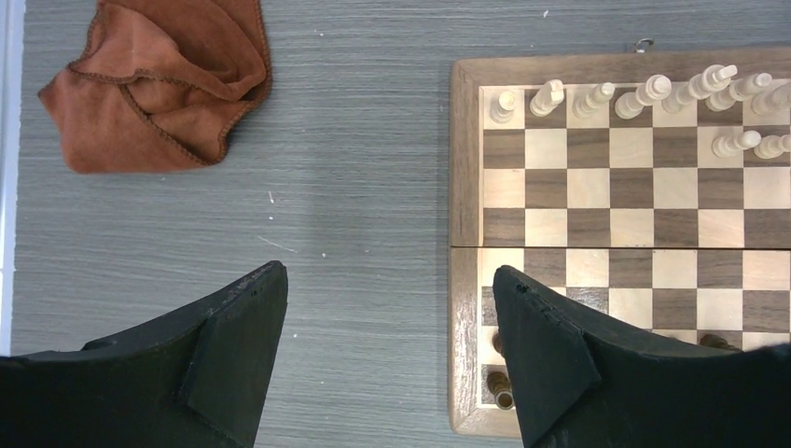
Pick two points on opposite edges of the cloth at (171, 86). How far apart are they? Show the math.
Actual span ≈ 20.0 cm
Endpoints: (46, 86), (270, 86)
Span in pixels = 270 - 46 = 224 px
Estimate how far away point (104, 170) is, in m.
0.34
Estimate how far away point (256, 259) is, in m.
0.35
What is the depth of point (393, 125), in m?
0.34
